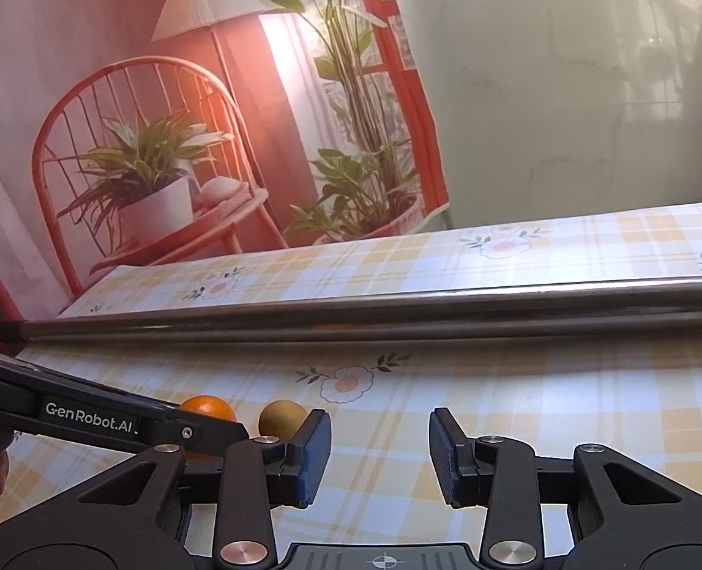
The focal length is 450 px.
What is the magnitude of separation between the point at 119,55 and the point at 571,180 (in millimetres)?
1172

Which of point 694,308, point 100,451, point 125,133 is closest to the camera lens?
point 694,308

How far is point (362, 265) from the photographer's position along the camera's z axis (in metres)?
0.38

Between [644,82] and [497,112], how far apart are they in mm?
438

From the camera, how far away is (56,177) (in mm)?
644

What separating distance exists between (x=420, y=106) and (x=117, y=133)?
72.3cm

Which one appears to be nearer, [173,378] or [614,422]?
[614,422]

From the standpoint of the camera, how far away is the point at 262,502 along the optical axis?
7.1 centimetres

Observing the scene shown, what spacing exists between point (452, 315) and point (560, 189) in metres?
1.15

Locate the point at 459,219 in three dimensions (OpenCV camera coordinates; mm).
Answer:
(328, -202, 1355)

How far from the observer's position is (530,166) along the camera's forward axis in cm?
121.1

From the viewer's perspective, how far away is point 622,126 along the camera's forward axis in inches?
41.46

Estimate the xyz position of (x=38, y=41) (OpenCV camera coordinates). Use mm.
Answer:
(-534, -419, 558)

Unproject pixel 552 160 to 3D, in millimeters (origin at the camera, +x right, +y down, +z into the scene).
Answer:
(567, -362, 1179)

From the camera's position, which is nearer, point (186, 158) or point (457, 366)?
point (457, 366)

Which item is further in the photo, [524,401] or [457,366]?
[457,366]

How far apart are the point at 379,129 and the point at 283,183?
0.28 meters

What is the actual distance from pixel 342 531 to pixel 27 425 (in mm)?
129

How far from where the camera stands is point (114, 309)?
1.627 feet

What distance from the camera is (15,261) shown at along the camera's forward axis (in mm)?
624

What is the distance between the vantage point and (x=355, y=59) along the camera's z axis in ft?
3.11

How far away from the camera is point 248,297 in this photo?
394 millimetres

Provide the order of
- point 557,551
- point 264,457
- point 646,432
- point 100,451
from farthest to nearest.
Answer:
point 100,451 → point 646,432 → point 557,551 → point 264,457
